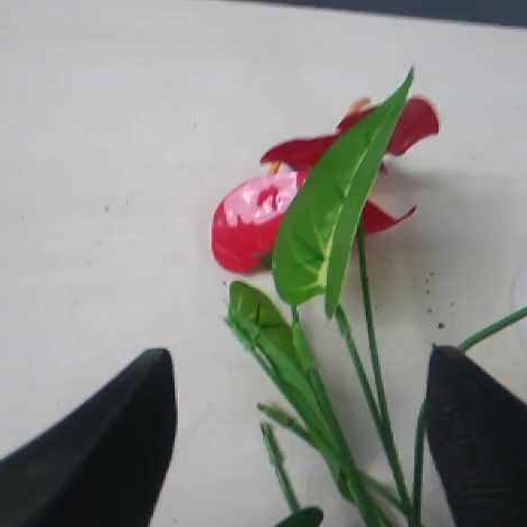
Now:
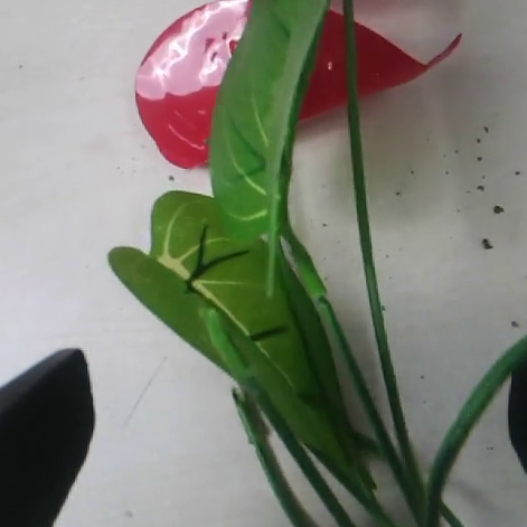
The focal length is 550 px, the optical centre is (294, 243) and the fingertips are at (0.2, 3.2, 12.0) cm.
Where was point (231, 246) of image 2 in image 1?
[274, 318]
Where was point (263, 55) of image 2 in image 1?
[320, 198]
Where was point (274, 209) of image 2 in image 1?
[324, 282]
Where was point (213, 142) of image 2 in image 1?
[277, 246]
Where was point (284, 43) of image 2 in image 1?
[336, 193]
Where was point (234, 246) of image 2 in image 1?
[276, 319]
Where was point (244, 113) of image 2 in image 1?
[305, 228]
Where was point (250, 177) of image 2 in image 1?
[307, 264]
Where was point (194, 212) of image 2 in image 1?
[251, 295]
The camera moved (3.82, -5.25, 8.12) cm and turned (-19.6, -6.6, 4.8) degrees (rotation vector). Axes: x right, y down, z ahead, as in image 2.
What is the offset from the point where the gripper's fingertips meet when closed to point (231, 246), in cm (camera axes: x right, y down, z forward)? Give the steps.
In image 1: (274, 318)
Lens distortion: small
Corrected for the turn = (274, 318) rotated by (19.6, 6.6, -4.8) degrees = (337, 126)
Parallax in y = 126 - 246 = -120 px
Pixels from centre = 126 - 243 = -117 px
Depth = (focal length · move down - pixels from centre · move ahead) / parallax = (550 · (-5.25) - (-117) · 8.12) / (-120) = (-2887.5 - (-950.04)) / (-120) = -1937.46 / (-120) = 16.1 cm
Right of the camera = (x - centre x) · depth / focal length = (231 - 294) · 16.1 / 550 = -1.8 cm
Down from the camera = (y - centre y) · depth / focal length = (246 - 243) · 16.1 / 550 = 0.1 cm
Offset = (right, down, depth) - fingertips = (-1.8, 0.1, 16.1) - (0.2, 3.2, 12.0) = (-2.0, -3.1, 4.1) cm
Would closing now pinch that exact spot? no
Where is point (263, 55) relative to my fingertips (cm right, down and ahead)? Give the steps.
In image 1: (320, 198)
Lens distortion: small
Corrected for the turn = (320, 198) rotated by (19.6, 6.6, -4.8) degrees = (377, -12)
Parallax in x = 377 - 263 = 114 px
Pixels from centre = 377 - 294 = 83 px
Depth = (focal length · move right - pixels from centre · move ahead) / parallax = (550 · 3.82 - 83 · 8.12) / 114 = (2101 - 673.96) / 114 = 1427.04 / 114 = 12.5 cm
Right of the camera = (x - centre x) · depth / focal length = (263 - 294) · 12.5 / 550 = -0.7 cm
Down from the camera = (y - centre y) · depth / focal length = (55 - 243) · 12.5 / 550 = -4.3 cm
Offset = (right, down, depth) - fingertips = (-0.7, -4.3, 12.5) - (0.2, 3.2, 12.0) = (-0.9, -7.5, 0.5) cm
Would closing now pinch that exact spot? no
